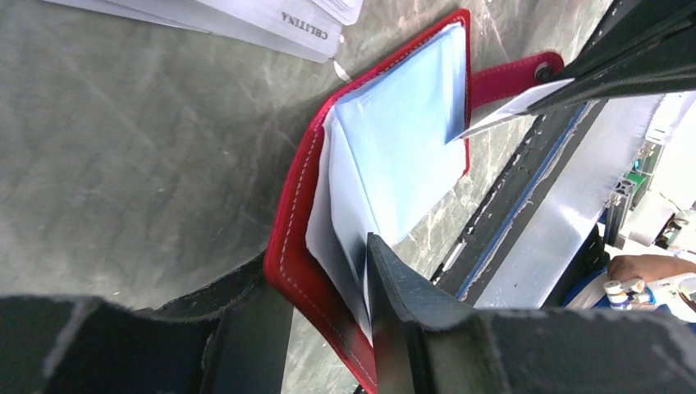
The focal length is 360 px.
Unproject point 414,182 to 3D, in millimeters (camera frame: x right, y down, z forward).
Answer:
(36, -9, 189)

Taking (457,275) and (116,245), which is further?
(457,275)

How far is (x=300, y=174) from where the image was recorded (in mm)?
125

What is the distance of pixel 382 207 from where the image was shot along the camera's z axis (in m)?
0.18

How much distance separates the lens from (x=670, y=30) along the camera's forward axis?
0.14 meters

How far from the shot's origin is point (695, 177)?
33.91 inches

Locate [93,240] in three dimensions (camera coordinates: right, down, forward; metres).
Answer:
(-0.075, 0.012, 0.104)

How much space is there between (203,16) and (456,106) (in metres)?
0.13

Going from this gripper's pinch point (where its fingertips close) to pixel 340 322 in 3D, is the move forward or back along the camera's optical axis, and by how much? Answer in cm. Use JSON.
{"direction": "back", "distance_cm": 1.8}

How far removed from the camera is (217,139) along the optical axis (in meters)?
0.12

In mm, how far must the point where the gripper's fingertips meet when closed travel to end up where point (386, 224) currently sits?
47

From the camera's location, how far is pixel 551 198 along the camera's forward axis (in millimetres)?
395

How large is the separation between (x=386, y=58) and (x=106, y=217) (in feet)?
0.38

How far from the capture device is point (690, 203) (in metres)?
0.85

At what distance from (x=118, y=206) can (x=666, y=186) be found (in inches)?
45.02

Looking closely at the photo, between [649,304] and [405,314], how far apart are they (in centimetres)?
105.5

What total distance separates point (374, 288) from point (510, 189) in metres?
0.23

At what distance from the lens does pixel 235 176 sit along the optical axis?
126mm

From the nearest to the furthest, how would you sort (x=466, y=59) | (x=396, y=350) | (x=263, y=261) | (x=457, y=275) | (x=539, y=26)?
1. (x=396, y=350)
2. (x=263, y=261)
3. (x=466, y=59)
4. (x=539, y=26)
5. (x=457, y=275)

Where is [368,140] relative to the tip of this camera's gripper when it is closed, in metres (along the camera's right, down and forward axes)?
(0.015, -0.043, 0.004)

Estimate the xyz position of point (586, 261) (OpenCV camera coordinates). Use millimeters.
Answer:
(618, 161, 906)

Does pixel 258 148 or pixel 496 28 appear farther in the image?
pixel 496 28

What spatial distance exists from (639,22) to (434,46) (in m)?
0.08

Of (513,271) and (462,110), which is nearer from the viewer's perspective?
(462,110)

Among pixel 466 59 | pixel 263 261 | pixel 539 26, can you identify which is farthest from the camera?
pixel 539 26

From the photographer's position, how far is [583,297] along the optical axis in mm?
898

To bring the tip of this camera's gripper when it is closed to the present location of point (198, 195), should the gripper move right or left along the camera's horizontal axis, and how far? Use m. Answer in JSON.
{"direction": "left", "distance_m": 0.044}
